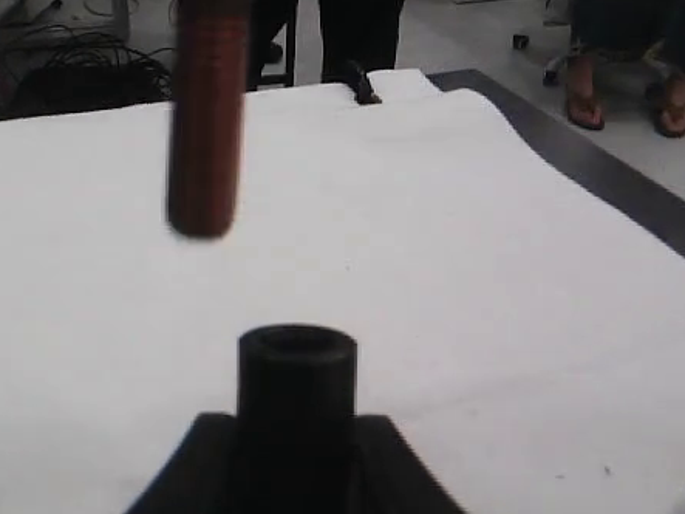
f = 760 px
The open sleeve at pixel (296,437) and the spot at (368,205): how much farther off is the second one, in cm? Number only. 45.0
Camera-to-spot at (217,490) range, in cm? Number only. 9.2
What's the camera depth reading for the spot at (113,270), in cm? Number only. 46.7
Need depth of the spot at (197,307) from the camera. (in cm) Number only. 44.4
